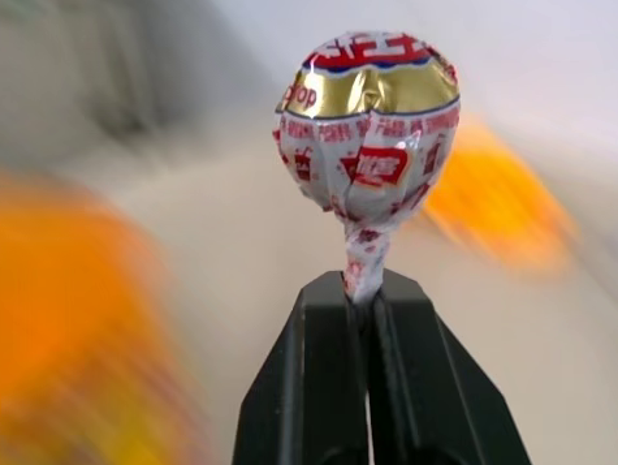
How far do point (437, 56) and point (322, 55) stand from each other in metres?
0.019

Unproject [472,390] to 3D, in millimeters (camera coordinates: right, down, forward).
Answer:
(21, 20, 64)

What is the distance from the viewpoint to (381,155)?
0.076 metres

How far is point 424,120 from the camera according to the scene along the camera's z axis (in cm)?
7.6

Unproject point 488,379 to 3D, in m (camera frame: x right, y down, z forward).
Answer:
(0.024, 0.020, 0.066)

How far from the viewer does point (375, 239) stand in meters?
0.082

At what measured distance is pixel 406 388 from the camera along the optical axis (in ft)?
0.207

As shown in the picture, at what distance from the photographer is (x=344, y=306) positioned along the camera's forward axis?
0.079 metres

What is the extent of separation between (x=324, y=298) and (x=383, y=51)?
0.040 m

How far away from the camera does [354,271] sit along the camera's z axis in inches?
3.33

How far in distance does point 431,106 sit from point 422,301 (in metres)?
0.030

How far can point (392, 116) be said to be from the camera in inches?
2.95

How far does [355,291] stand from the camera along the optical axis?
3.30 inches

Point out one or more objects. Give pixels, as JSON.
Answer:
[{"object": "jar", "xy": [37, 366]}]
